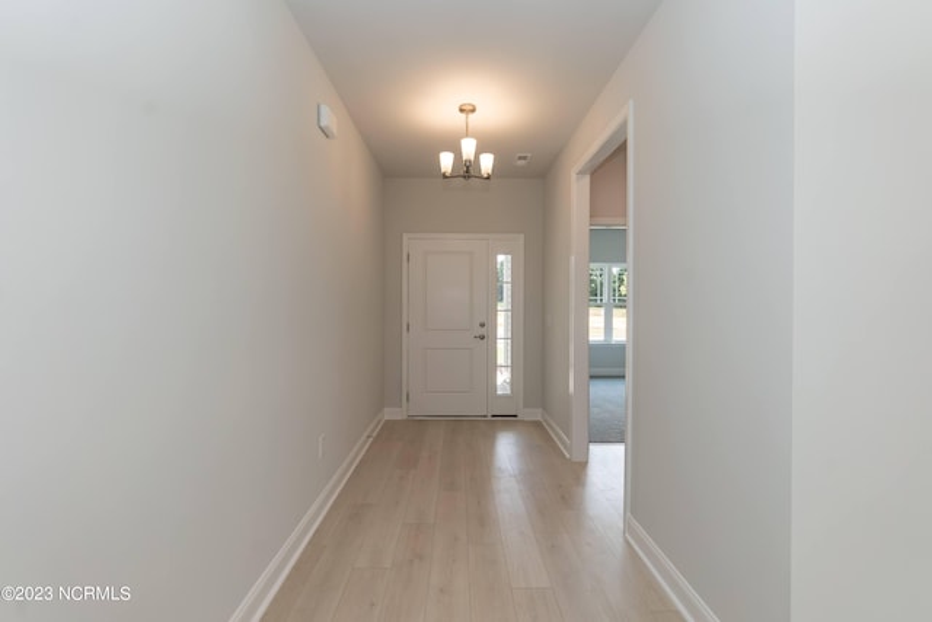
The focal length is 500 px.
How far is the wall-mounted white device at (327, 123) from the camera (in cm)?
285.0
